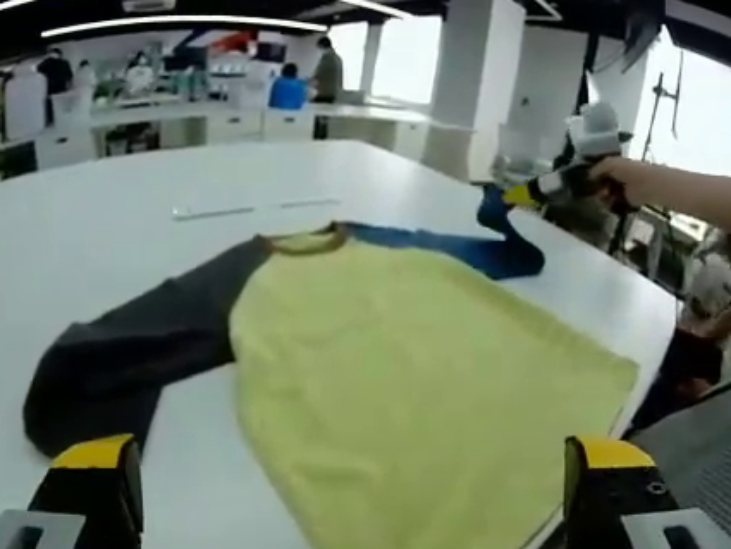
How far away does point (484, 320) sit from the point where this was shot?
37.1 cm.
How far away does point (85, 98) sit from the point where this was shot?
158.9 cm.
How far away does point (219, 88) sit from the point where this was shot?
470.2 cm.
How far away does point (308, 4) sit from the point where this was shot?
497.4 cm.
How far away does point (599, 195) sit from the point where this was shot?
38.5 cm.
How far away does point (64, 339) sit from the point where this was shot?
20.8 cm.
